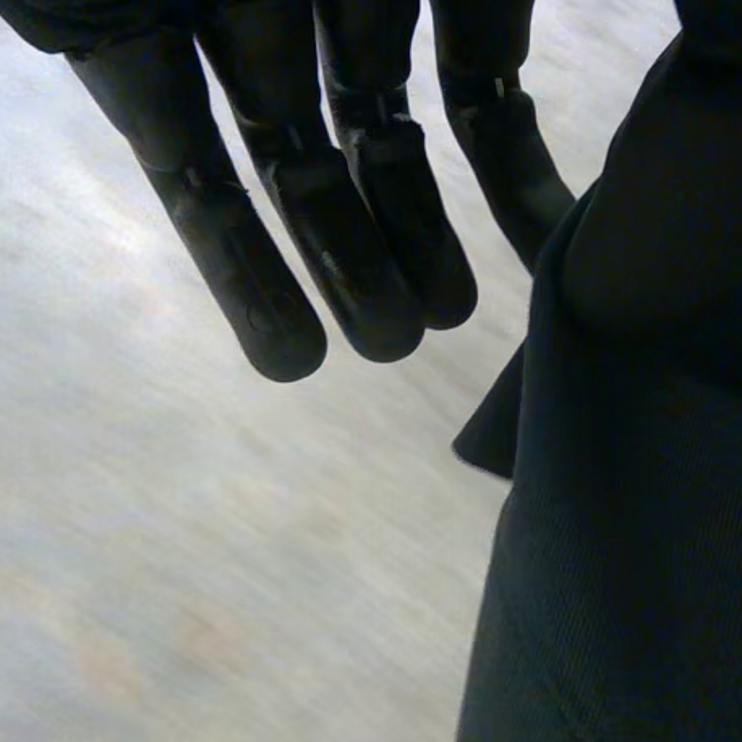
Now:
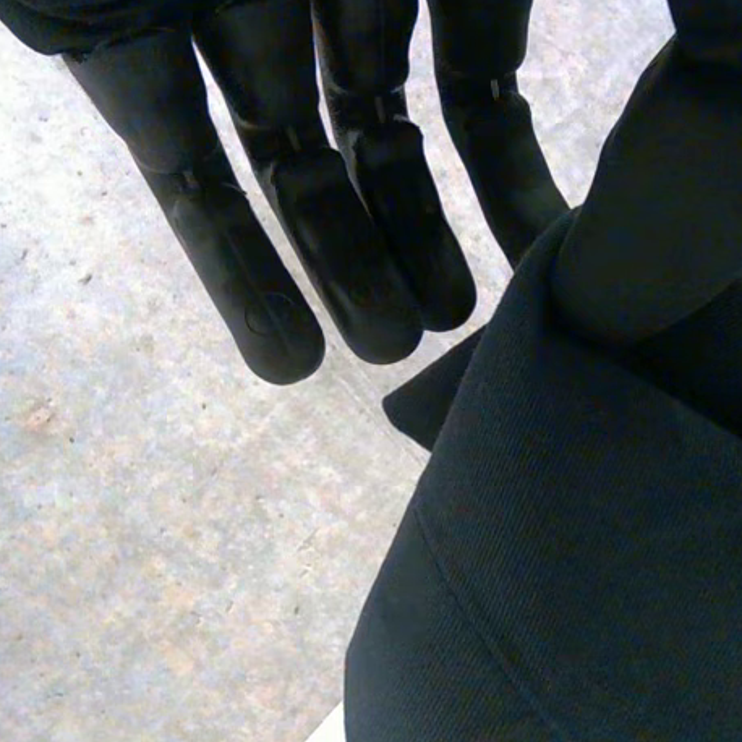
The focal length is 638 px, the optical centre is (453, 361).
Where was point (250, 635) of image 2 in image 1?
out of view
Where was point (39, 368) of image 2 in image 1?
[229, 585]
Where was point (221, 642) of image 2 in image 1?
out of view
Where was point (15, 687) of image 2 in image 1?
out of view
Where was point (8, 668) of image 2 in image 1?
out of view
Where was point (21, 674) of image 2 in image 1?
out of view
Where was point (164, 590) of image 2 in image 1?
out of view
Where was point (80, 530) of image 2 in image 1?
out of view
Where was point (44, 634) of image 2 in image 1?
out of view
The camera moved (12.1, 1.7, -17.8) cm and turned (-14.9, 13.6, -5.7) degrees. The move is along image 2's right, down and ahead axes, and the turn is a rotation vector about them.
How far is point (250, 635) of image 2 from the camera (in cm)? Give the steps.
Same point in image 1: out of view, so can't triangulate
Depth by eye ≈ 63.3 cm
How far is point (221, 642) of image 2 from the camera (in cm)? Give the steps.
Same point in image 1: out of view, so can't triangulate
Depth by eye ≈ 62.4 cm
